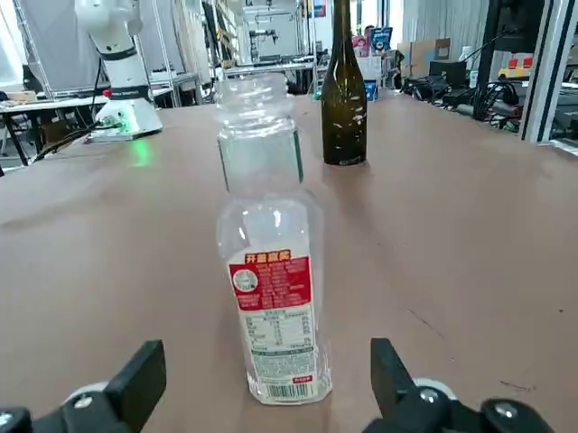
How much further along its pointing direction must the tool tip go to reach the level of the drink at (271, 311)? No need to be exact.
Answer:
approximately 3 cm
